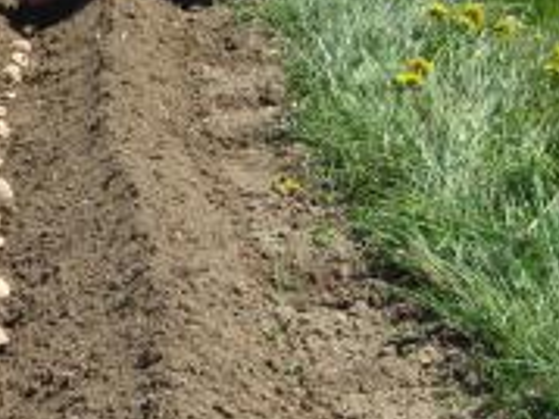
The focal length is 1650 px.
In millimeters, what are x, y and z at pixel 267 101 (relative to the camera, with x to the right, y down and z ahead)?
(-41, -326, 5054)

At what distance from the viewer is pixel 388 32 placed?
16.4 ft

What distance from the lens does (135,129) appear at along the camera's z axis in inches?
180

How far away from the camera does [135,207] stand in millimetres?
3997

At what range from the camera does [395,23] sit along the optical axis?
5.11 meters

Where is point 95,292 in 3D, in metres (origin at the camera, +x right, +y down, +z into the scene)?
(-0.41, 0.19, 3.71)

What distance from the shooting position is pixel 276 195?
4.28 m

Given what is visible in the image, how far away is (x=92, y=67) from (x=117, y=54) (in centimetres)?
10

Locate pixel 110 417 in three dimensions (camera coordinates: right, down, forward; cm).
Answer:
(-32, 40, 319)

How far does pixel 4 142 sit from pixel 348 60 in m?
1.03

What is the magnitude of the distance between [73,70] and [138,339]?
2.07 meters

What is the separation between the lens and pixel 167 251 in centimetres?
376

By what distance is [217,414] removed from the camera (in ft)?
10.2

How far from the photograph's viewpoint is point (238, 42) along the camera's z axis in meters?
5.68

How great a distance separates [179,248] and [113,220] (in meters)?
0.28

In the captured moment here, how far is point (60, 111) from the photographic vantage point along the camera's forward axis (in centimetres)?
498
